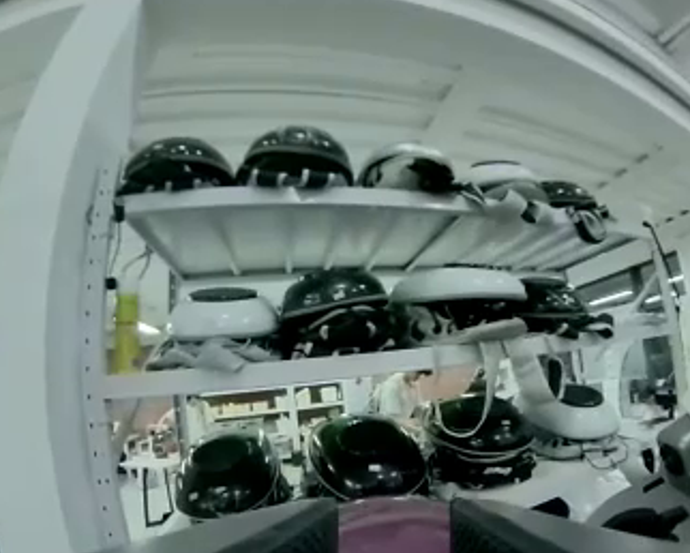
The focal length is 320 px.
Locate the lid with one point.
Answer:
[380, 547]

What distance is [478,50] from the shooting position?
1.206 meters

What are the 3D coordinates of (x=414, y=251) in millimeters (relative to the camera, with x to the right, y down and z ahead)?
(270, -101, 1260)

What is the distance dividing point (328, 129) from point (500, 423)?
6.023 feet

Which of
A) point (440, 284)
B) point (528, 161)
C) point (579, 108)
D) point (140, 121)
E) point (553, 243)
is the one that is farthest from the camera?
point (528, 161)

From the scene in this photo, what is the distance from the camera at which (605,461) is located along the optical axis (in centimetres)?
69.7

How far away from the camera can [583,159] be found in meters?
2.163

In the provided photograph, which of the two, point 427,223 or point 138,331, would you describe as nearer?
point 138,331

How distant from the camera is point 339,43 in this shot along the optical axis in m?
1.224

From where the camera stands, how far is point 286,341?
0.789m

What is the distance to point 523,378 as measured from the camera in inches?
28.38

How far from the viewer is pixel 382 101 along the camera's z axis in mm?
1777

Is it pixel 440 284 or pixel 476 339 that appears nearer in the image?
pixel 476 339

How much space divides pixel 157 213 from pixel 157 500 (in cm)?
404.9

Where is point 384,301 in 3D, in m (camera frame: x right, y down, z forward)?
(0.099, 0.061, 0.812)

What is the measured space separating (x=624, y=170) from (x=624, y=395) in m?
3.648

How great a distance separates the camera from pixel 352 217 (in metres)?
0.936

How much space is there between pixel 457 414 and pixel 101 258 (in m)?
1.048
